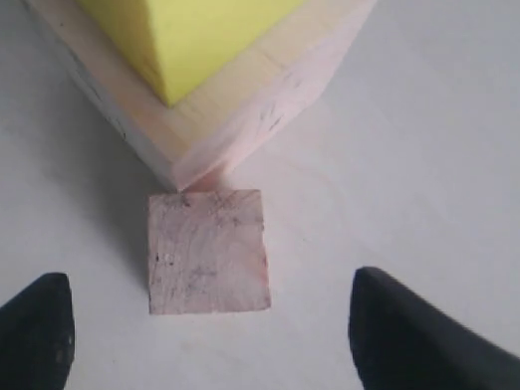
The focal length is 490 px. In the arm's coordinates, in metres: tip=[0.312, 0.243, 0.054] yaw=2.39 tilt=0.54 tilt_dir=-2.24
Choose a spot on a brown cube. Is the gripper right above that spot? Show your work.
Brown cube: pixel (208, 259)
Going straight down, the gripper lands at: (213, 296)
Error right in the image ≈ -0.002 m
Error up in the image ≈ 0.012 m
Image right, in the arm's axes = (cos(yaw), sin(yaw)) = (cos(2.39), sin(2.39)) = (-0.731, 0.683)
Image up, in the arm's axes = (-sin(yaw), cos(yaw)) = (-0.683, -0.731)
Move = error right × image right + error up × image up = -0.002 × (-0.731, 0.683) + 0.012 × (-0.683, -0.731) = (-0.007, -0.010) m
Target = tip + move = (0.312, 0.243) + (-0.007, -0.010) = (0.305, 0.233) m
Length of the move = √((-0.007)² + (-0.010)²) = 0.012 m
Lined up (within 0.02 m)? 0.012 < 0.02, so yes
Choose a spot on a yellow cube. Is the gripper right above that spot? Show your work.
Yellow cube: pixel (179, 10)
Going straight down, the gripper lands at: (213, 296)
Error right in the image ≈ -0.006 m
Error up in the image ≈ 0.056 m
Image right, in the arm's axes = (cos(yaw), sin(yaw)) = (cos(2.39), sin(2.39)) = (-0.731, 0.683)
Image up, in the arm's axes = (-sin(yaw), cos(yaw)) = (-0.683, -0.731)
Move = error right × image right + error up × image up = -0.006 × (-0.731, 0.683) + 0.056 × (-0.683, -0.731) = (-0.034, -0.045) m
Target = tip + move = (0.312, 0.243) + (-0.034, -0.045) = (0.278, 0.198) m
Length of the move = √((-0.034)² + (-0.045)²) = 0.056 m
Lined up (within 0.02 m)? 0.056 ≥ 0.02, so no
